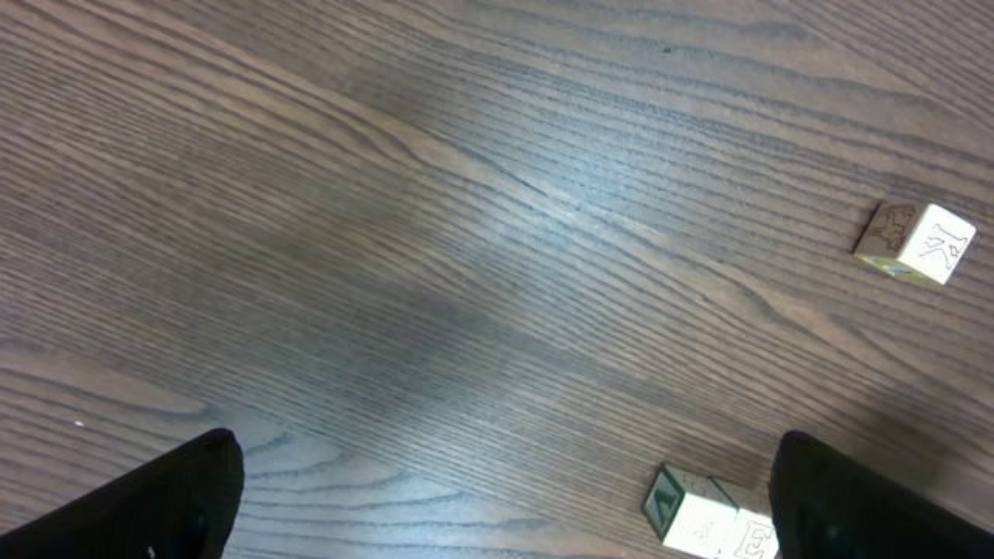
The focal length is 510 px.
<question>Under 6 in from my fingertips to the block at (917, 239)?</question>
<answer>No.</answer>
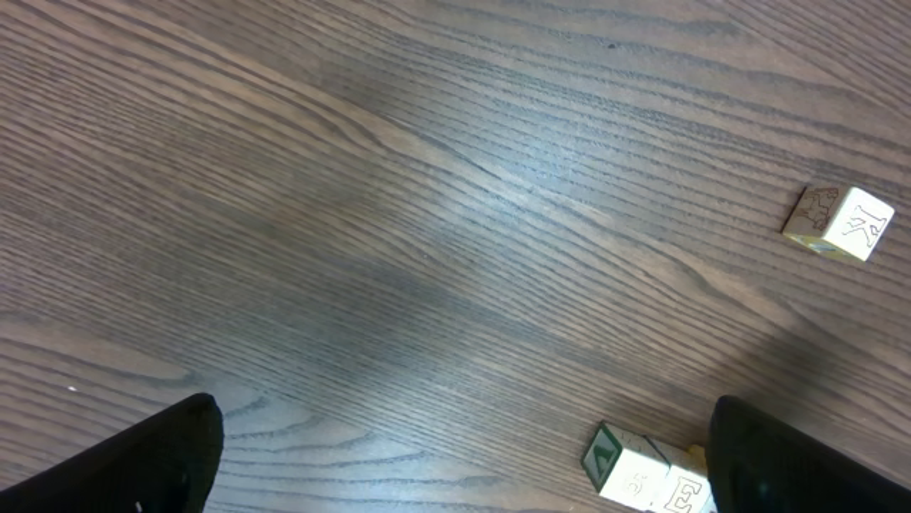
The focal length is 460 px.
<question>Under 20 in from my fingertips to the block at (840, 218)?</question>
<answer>Yes.</answer>
